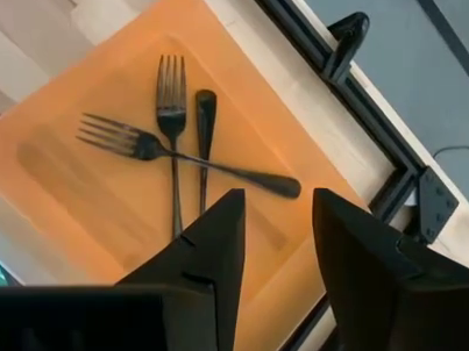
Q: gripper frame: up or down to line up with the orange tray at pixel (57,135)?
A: Down
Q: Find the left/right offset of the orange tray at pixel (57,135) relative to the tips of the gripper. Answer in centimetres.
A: Left by 16.4 centimetres
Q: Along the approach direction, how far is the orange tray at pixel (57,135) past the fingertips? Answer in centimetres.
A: 18.6 centimetres
